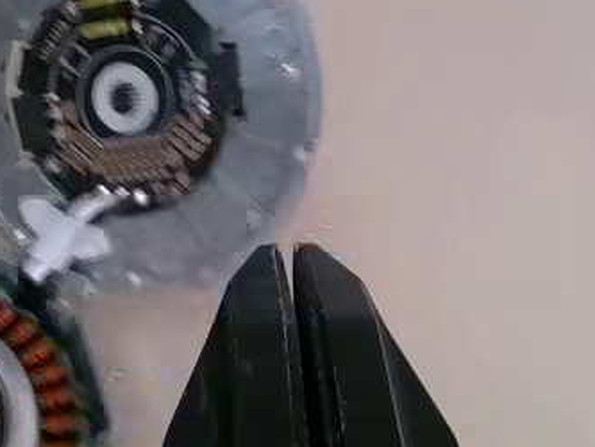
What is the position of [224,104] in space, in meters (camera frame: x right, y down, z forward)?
(-0.015, -0.024, 0.142)

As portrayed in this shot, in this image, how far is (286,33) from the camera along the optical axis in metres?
0.14

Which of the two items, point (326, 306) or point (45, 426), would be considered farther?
point (45, 426)

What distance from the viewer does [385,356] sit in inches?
3.04

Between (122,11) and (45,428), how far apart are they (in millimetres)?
88

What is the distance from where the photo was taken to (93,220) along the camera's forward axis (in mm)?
150

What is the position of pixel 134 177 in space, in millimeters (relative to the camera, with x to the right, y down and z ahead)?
(-35, -10, 149)

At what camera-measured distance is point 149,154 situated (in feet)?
0.49

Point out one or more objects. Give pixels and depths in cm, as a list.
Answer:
- lid [133, 88]: 14.7 cm

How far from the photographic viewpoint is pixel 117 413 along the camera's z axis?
16.8 cm

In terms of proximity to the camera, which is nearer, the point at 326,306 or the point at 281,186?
the point at 326,306

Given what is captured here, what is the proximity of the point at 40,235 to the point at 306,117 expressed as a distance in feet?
0.21

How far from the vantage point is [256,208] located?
14.2cm

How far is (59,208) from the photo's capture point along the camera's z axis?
0.15 m

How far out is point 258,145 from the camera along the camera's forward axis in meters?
0.14

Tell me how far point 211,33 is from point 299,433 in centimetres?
9.4

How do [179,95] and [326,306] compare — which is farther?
[179,95]
